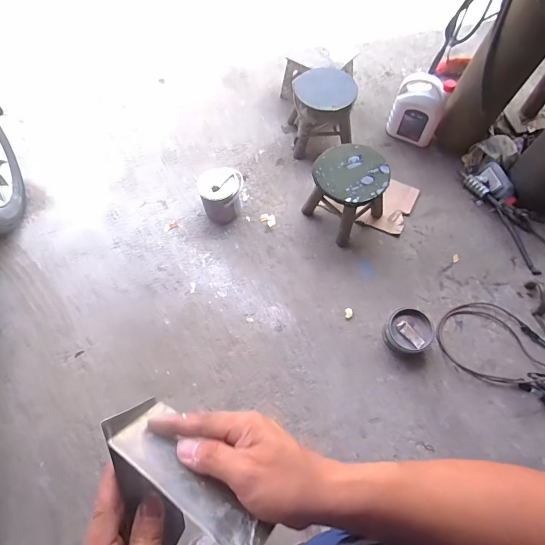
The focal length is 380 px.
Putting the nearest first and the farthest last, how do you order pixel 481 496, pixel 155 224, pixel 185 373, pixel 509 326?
pixel 481 496 < pixel 185 373 < pixel 509 326 < pixel 155 224

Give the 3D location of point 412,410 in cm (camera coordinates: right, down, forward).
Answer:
(48.2, 47.6, 131.6)

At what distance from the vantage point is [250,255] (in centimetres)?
156.4

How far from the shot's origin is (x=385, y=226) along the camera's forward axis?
1620 mm

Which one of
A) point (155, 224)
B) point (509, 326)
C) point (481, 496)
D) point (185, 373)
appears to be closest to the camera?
point (481, 496)

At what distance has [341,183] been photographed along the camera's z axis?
1.38 m

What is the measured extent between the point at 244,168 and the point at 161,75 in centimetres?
103.6

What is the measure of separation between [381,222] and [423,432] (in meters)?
0.82

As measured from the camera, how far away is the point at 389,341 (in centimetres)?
134.3

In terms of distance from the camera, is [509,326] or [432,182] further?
[432,182]

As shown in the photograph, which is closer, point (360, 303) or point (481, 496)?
point (481, 496)

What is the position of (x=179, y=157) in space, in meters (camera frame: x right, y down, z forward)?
(-0.442, -0.547, 1.806)

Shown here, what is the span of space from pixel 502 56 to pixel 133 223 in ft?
5.03

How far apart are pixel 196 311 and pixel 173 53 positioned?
172.6 cm

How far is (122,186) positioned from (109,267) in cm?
42.1

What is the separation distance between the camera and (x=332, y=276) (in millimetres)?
1520

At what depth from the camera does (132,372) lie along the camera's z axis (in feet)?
4.53

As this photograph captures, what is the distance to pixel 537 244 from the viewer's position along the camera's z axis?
159.7 cm

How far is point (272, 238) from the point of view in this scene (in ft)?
5.24

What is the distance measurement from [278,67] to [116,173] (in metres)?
1.01

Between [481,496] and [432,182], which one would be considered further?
[432,182]

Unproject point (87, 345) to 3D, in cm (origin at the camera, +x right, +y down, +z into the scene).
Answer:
(-70.1, 27.5, 141.6)

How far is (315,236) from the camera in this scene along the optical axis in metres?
1.59
